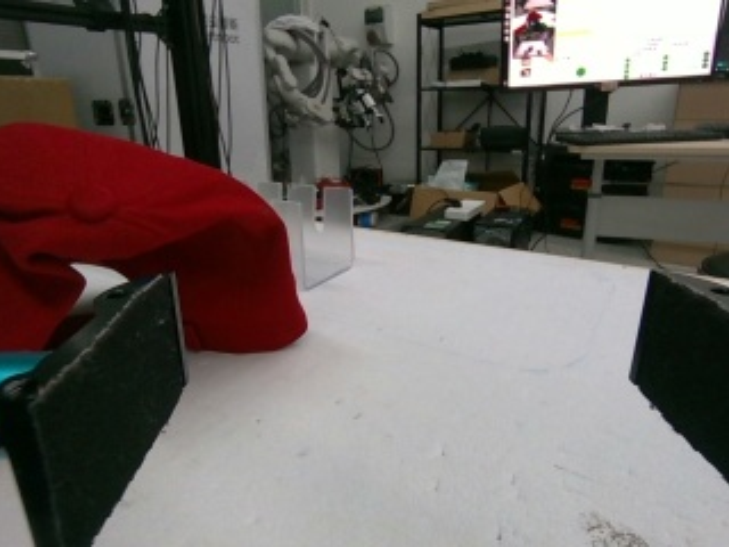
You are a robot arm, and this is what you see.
### what depth is the monitor at <611, 39> at
153.0 cm

### Tell me which of pixel <629, 511> and pixel <454, 260> is more distant from the lens.
Pixel <454, 260>

### Guess how far pixel <440, 76> is from the lens.
334.5 cm

### Which object has the greater depth, pixel <645, 338> or pixel <46, 447>?
Pixel <645, 338>

### How much distance separates the camera from pixel <392, 270>?
41.0 cm

